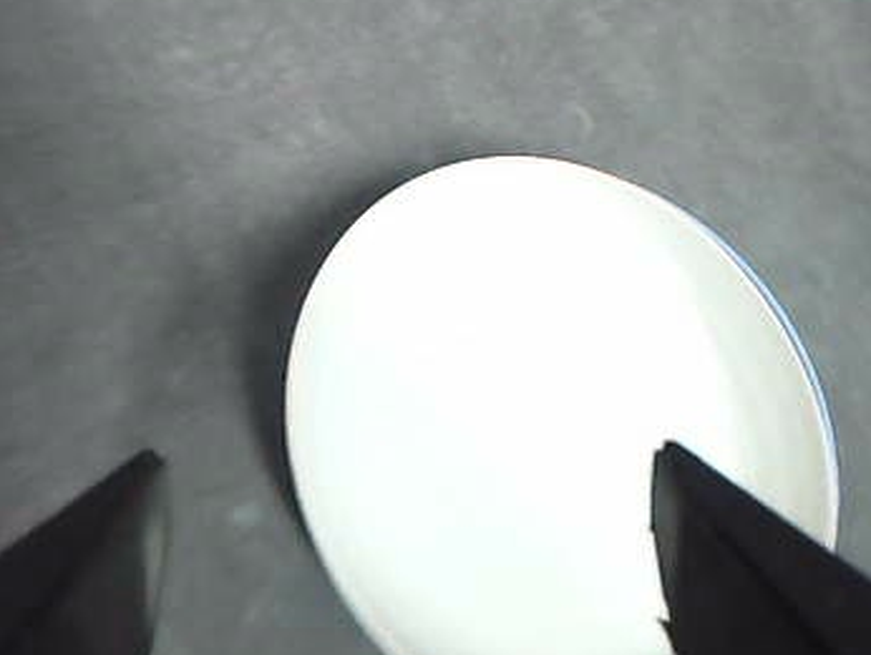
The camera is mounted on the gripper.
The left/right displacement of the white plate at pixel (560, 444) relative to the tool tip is 0.052 m to the right.
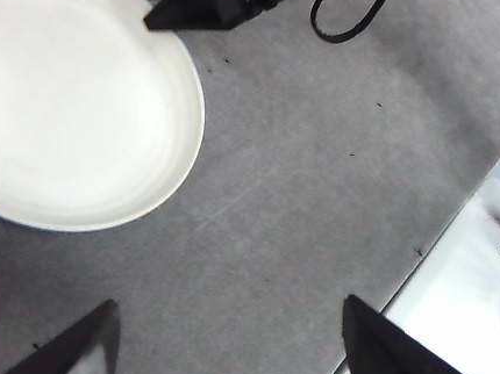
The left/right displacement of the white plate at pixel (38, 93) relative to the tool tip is 0.146 m to the left.
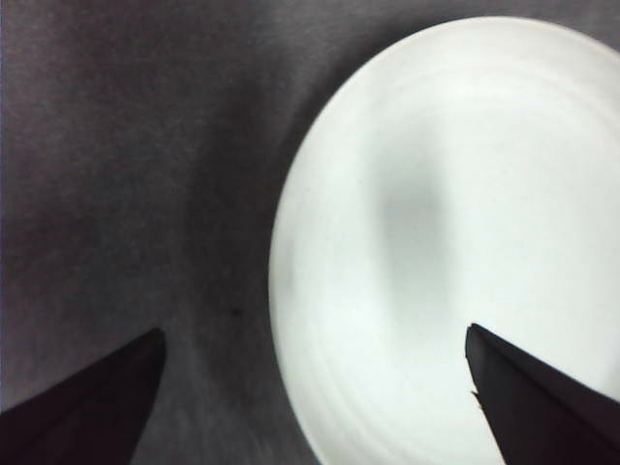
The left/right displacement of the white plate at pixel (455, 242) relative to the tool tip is 0.060 m to the right.
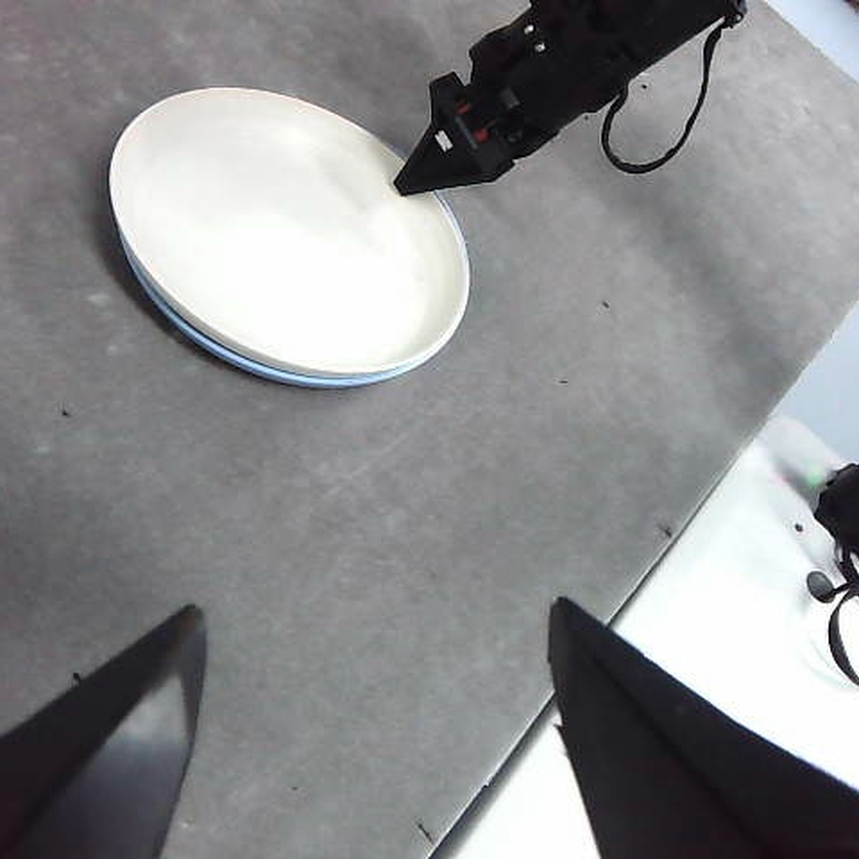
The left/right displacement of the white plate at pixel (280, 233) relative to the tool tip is 0.059 m to the left.
